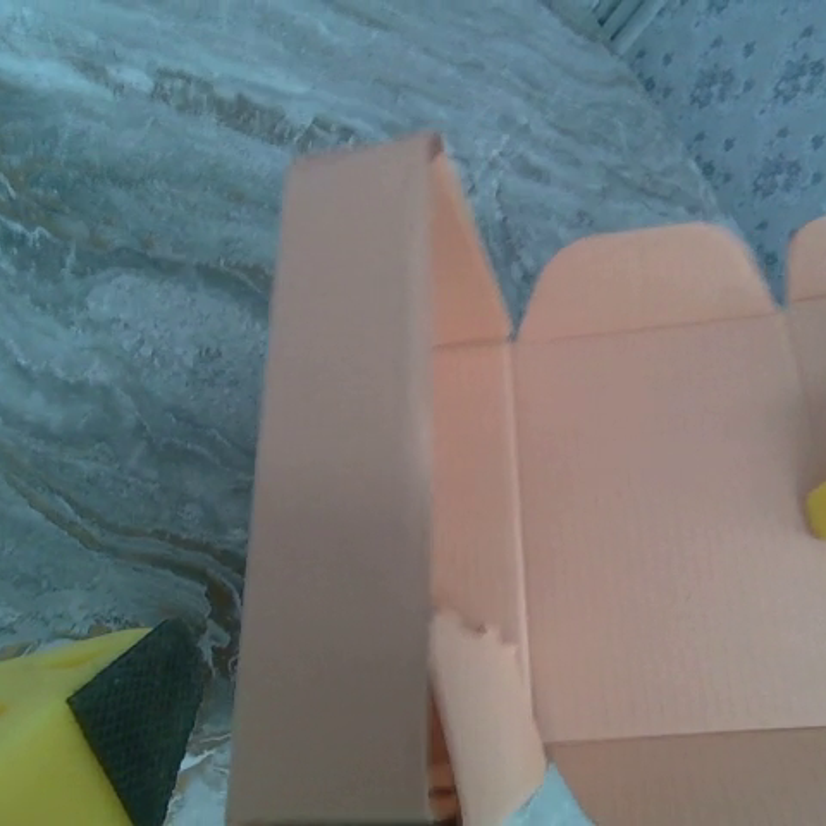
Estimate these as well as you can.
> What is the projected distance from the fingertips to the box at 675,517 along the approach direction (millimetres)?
117 millimeters.
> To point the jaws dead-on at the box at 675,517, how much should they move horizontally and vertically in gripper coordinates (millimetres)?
51 millimeters right / 54 millimeters down.
